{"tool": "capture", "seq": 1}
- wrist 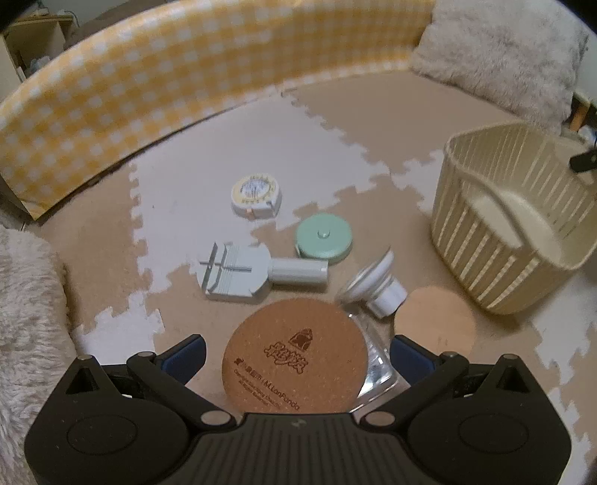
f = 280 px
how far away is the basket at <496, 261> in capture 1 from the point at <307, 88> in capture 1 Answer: 444 millimetres
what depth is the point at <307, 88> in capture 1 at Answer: 427 millimetres
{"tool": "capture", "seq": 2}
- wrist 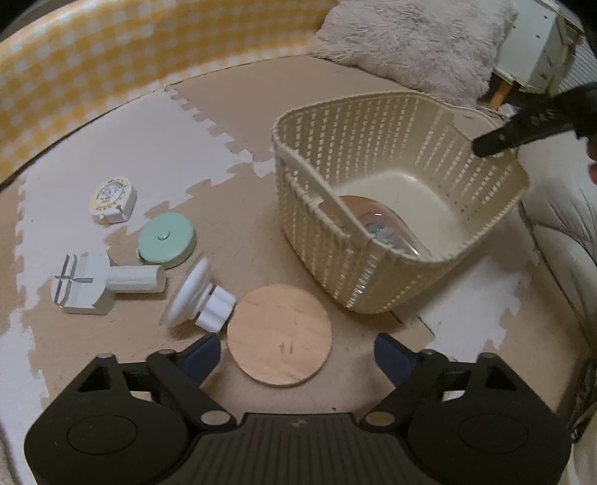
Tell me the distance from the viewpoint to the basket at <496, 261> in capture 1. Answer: 147 millimetres
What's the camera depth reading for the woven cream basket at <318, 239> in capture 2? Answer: 155 millimetres
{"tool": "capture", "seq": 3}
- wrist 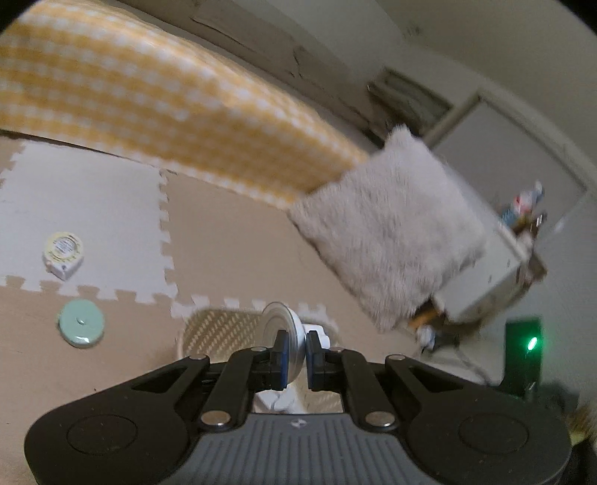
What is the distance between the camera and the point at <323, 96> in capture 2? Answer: 361 millimetres
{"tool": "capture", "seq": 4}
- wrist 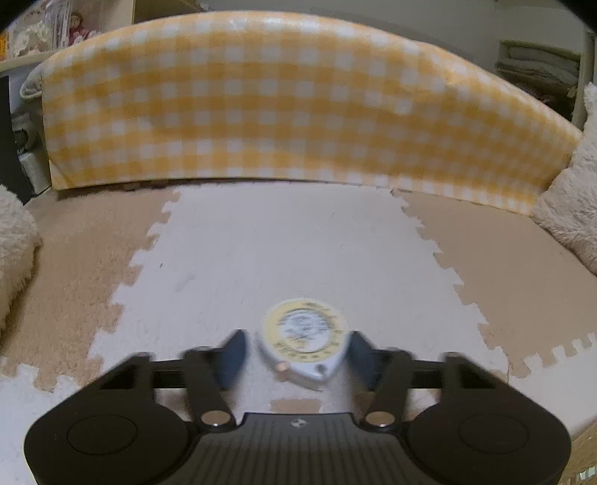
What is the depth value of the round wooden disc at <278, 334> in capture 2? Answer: 170 millimetres
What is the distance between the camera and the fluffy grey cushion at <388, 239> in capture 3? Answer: 548 millimetres
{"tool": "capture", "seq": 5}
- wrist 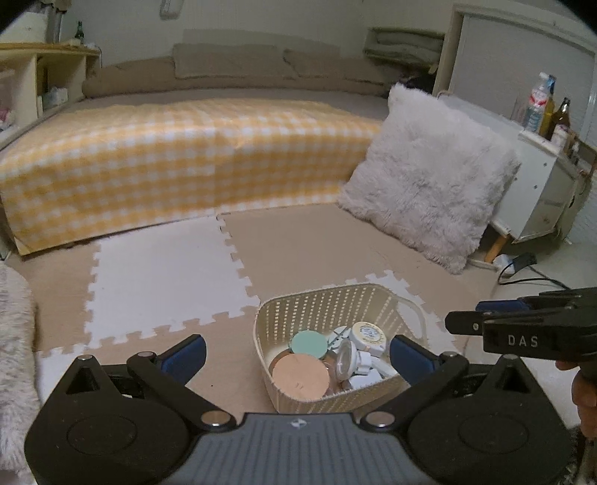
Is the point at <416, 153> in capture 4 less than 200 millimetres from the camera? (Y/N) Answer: N
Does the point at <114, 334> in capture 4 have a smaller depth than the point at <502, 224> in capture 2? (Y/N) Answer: Y
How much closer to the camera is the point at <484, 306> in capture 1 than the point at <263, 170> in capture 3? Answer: 371 millimetres
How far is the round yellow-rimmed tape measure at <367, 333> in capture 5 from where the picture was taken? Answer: 367 millimetres
